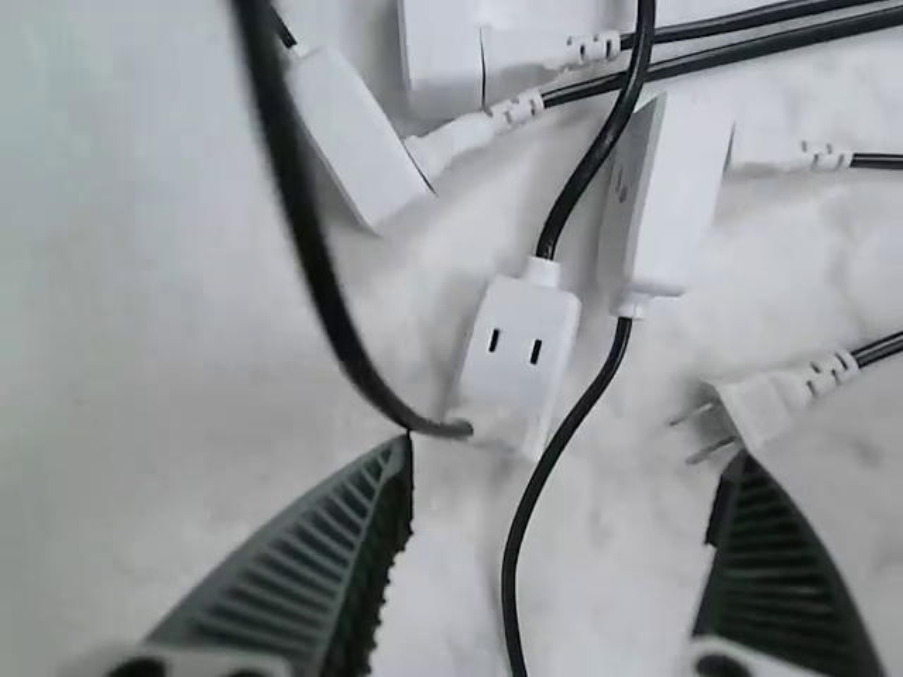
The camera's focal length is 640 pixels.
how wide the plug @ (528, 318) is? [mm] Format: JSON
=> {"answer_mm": 28}
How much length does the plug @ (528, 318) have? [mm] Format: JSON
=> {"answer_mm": 54}
